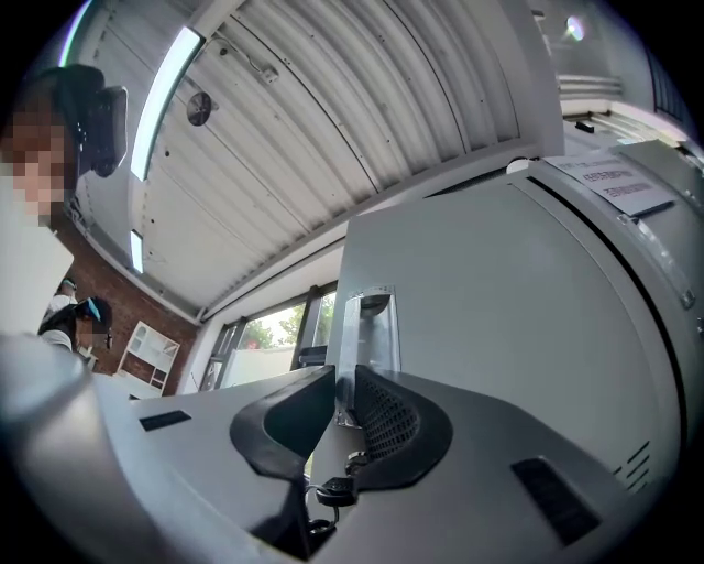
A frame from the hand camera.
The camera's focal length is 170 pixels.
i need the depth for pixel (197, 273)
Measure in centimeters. 211 cm
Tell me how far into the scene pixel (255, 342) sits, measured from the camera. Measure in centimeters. 196 cm
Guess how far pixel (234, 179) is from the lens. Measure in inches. 44 in
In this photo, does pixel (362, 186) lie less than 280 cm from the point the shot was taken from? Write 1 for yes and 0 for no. 1
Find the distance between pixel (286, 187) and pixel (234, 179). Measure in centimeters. 48 cm
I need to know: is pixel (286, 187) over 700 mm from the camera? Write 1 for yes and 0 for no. 1
